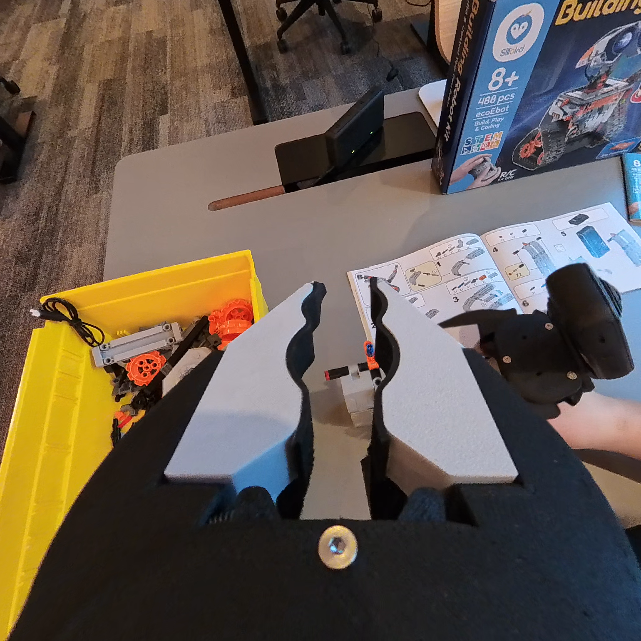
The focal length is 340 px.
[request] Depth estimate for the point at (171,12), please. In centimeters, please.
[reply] 243.6 centimeters
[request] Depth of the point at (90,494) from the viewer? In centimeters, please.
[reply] 6.6 centimeters
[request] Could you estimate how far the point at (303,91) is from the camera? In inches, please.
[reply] 71.7 inches
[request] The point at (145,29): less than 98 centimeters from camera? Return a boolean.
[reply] False
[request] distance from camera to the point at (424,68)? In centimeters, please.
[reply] 176.3 centimeters
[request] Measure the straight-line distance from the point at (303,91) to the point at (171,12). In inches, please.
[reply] 57.7 inches
